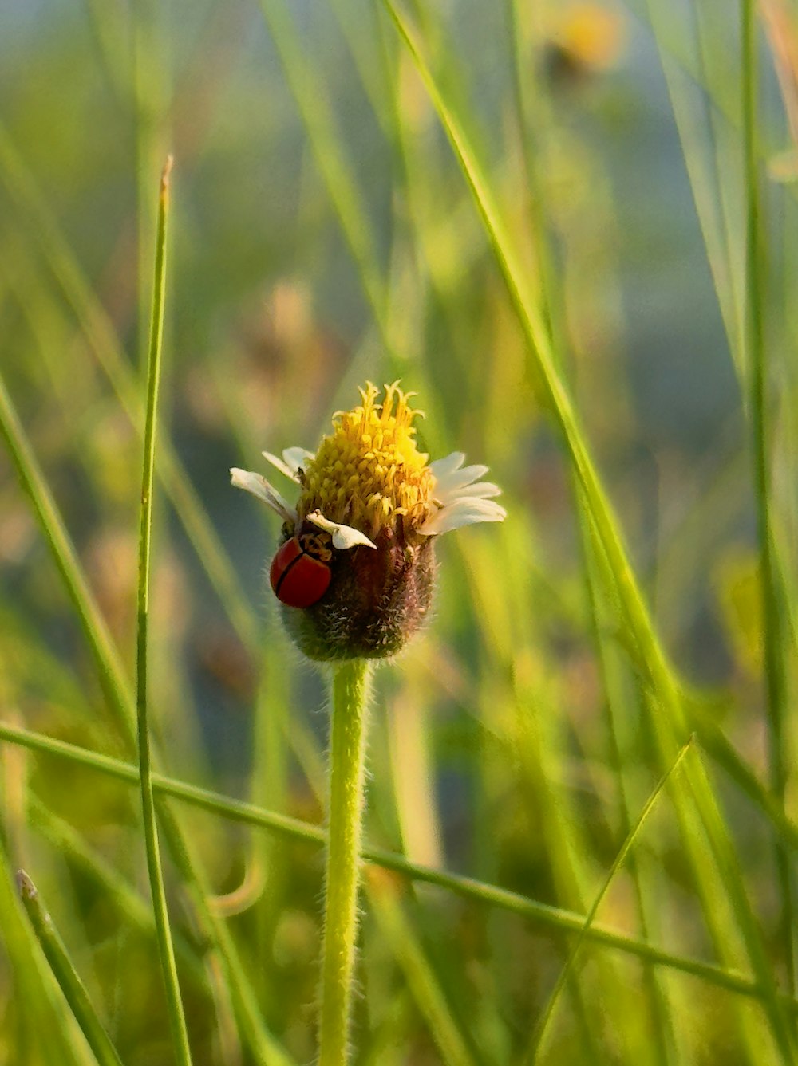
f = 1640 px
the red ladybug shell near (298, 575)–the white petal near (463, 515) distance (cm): 1
